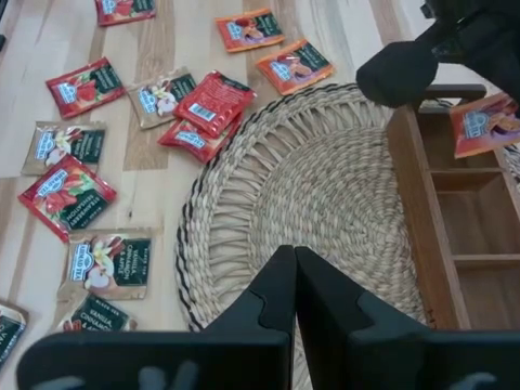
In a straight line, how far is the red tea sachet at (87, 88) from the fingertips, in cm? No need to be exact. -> 39 cm
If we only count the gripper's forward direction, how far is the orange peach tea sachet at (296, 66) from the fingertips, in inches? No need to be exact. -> 14 in
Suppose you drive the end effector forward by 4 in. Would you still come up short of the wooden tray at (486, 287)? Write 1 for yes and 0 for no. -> 1
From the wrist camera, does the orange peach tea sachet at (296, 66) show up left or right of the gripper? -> right
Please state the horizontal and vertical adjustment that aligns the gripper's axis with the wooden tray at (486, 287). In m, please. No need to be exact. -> right: 0.18 m / down: 0.12 m
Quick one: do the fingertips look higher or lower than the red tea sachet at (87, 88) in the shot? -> lower
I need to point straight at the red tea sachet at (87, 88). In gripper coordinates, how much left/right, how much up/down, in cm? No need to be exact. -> left: 21 cm / up: 3 cm
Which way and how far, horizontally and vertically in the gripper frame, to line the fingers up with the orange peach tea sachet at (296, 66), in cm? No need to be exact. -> right: 3 cm / up: 6 cm
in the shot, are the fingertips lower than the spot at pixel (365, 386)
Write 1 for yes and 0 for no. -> 0
